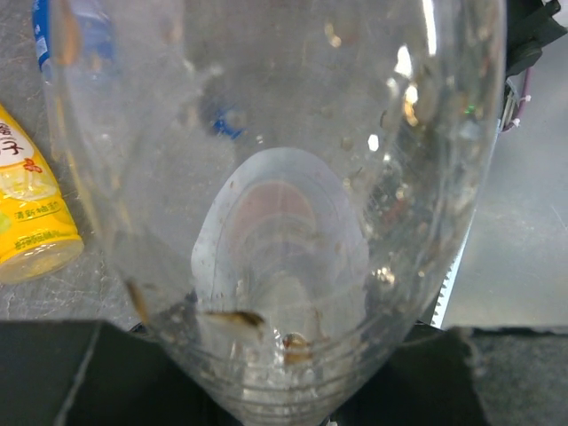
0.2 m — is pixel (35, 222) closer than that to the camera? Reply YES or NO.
NO

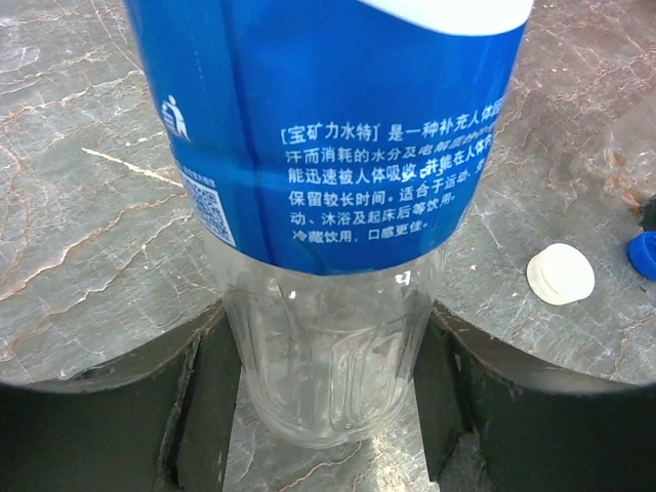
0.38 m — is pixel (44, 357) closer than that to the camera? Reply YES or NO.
YES

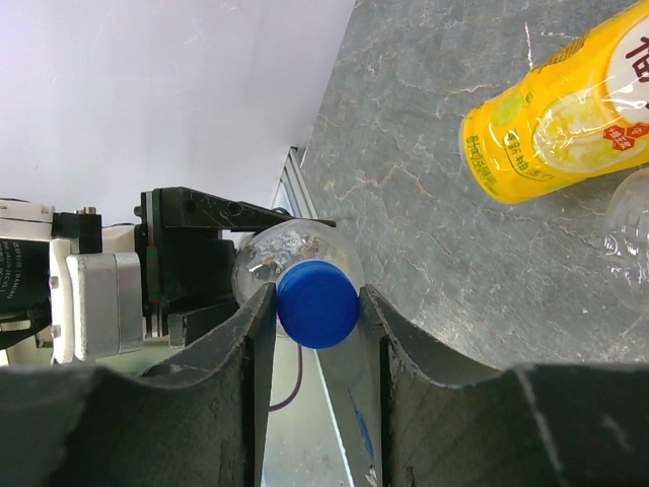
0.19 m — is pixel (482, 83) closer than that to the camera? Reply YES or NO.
NO

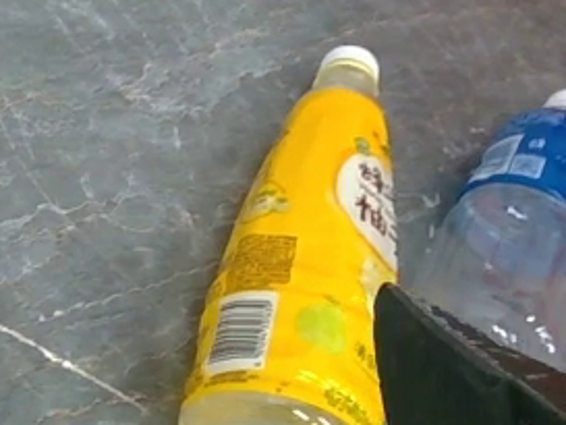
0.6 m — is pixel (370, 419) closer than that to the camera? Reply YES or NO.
YES

